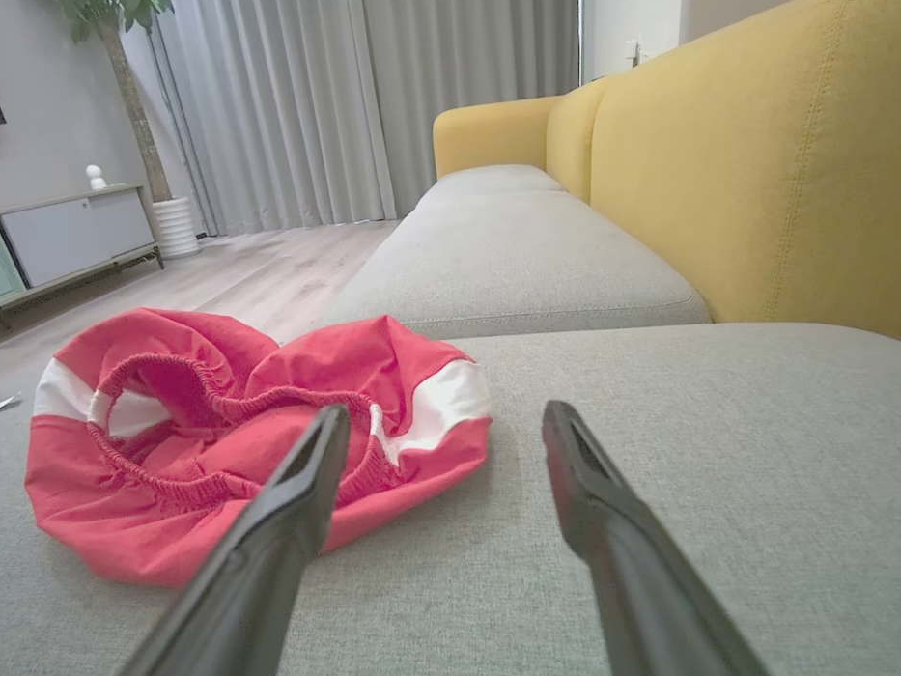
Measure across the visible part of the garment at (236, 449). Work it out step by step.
Actual span ≈ 25.1 cm
Edge pixels: (30, 443), (485, 458)
Apparent span = √((485 − 30)² + (458 − 443)²) = 455 px
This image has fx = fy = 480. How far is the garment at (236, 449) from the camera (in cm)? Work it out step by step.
Distance from the camera = focal length × actual span ÷ apparent span = 480 × 25.1 ÷ 455 = 26.5 cm
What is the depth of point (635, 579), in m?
0.067
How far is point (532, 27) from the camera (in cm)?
307.0
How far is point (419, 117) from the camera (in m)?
3.367
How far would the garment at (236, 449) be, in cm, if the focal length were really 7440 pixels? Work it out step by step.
Distance from the camera = focal length × actual span ÷ apparent span = 7440 × 25.1 ÷ 455 = 410.4 cm
